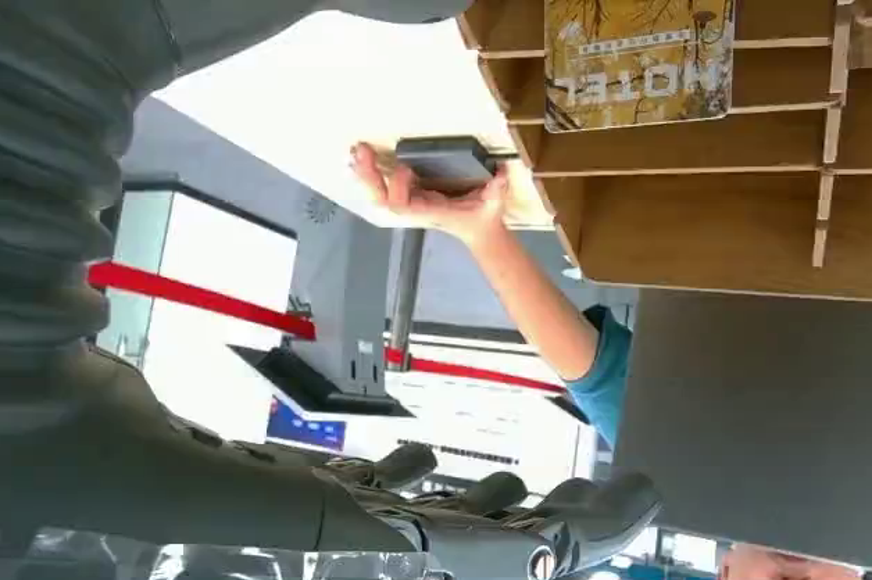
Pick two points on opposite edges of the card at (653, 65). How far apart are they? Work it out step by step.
True size ≈ 5.4 cm
Endpoints: (545, 65), (732, 65)
Size in pixels = 732 - 545 = 187 px
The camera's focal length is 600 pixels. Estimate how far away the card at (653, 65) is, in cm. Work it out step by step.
Distance from the camera = focal length * true size / size in pixels = 600 * 5.4 / 187 = 17.3 cm
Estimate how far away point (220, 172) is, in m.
2.990
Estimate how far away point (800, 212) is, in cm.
24.2
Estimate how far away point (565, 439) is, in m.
6.879
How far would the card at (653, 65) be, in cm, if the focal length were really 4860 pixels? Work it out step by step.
Distance from the camera = focal length * true size / size in pixels = 4860 * 5.4 / 187 = 140.3 cm
